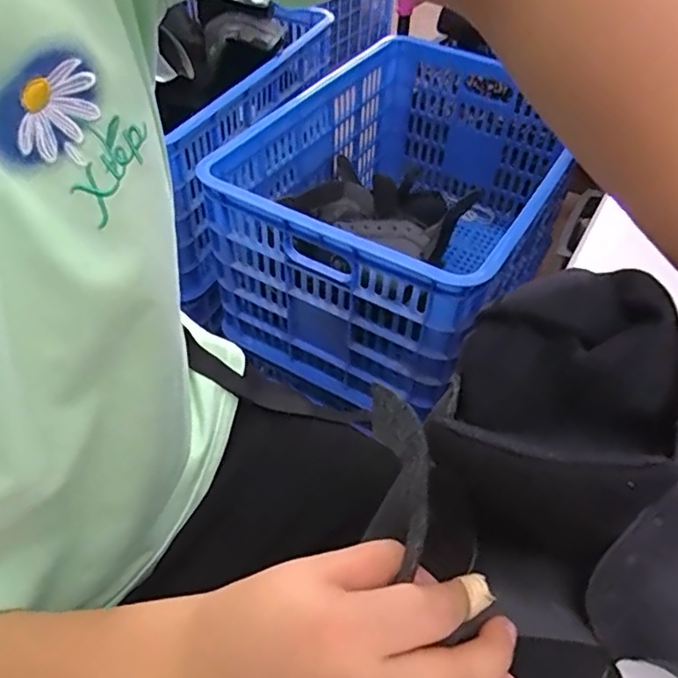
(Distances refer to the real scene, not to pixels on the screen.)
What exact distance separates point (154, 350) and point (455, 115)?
3.052ft

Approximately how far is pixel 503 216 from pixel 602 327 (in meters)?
0.914

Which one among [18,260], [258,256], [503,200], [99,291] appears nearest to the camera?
[18,260]

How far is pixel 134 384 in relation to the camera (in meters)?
0.290

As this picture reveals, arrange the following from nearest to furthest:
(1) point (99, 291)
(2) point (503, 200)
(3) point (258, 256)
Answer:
(1) point (99, 291), (3) point (258, 256), (2) point (503, 200)

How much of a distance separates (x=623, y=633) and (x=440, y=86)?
0.988 m

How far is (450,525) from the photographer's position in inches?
10.61

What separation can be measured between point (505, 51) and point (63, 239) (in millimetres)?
209

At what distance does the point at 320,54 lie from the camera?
3.625ft

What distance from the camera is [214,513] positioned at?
53.4 cm

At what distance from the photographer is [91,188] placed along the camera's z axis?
0.223 metres

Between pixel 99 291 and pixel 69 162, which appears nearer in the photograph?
pixel 69 162

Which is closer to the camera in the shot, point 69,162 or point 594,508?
point 69,162

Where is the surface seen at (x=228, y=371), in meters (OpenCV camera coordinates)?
(-0.093, 0.027, 0.488)

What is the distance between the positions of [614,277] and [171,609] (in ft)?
0.812

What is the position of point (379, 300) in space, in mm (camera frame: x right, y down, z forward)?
(50, -47, 707)

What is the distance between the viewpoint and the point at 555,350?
0.258 meters

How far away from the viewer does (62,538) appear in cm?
29.7

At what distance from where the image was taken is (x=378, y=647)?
0.220 meters

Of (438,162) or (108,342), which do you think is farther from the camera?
(438,162)

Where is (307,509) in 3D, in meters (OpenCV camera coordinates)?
(-0.029, 0.159, 0.539)

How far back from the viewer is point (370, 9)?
3.479 feet

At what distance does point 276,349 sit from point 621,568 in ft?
2.180
